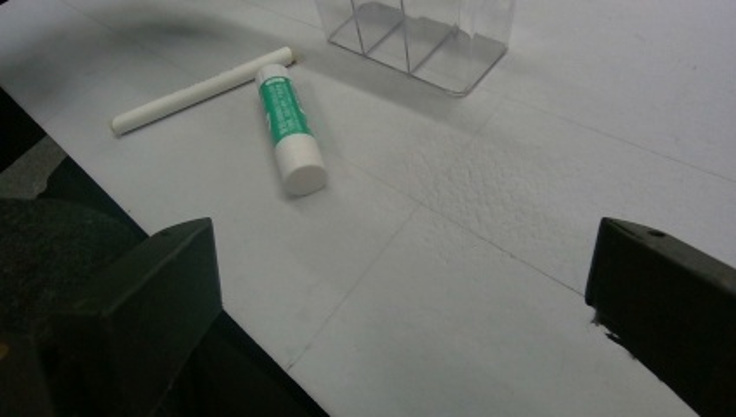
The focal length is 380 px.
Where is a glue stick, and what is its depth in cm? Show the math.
Location: (299, 162)
Edges: (270, 135), (307, 123)
Size in the image = sqrt((307 - 270)^2 + (135 - 123)^2) = 39 px
Physical size ≈ 2.2 cm
Distance = focal length * physical size / size in the image = 380 * 2.2 / 39 = 21.4 cm
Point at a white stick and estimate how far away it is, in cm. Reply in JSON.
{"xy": [172, 103], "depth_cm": 27.8}
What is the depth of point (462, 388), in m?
0.161
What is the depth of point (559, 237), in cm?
18.6
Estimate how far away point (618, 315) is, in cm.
7.9
